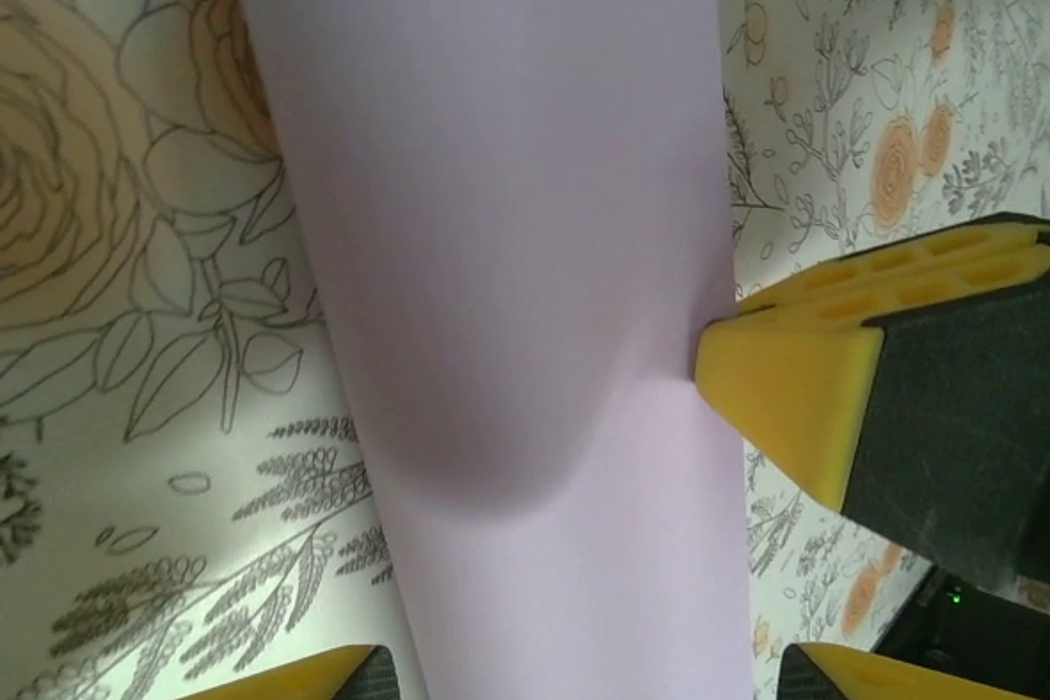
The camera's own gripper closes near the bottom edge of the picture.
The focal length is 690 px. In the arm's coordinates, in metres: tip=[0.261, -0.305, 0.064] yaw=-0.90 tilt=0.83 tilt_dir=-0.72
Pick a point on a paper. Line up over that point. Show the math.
Paper: pixel (533, 350)
Where the gripper would land: (416, 572)
Offset right in the image ≈ 0.017 m
Offset up in the image ≈ 0.038 m
Image right, in the arm's axes = (cos(yaw), sin(yaw)) = (cos(-0.90), sin(-0.90)) = (0.622, -0.783)
Image up, in the arm's axes = (-sin(yaw), cos(yaw)) = (0.783, 0.622)
Move = offset right · image right + offset up · image up = 0.017 · (0.622, -0.783) + 0.038 · (0.783, 0.622) = (0.040, 0.010) m
New position = tip + move = (0.261, -0.305) + (0.040, 0.010) = (0.301, -0.295) m
Distance to move = √(0.040² + 0.010²) = 0.041 m
Lined up already (within 0.02 m)? 0.041 ≥ 0.02, so no
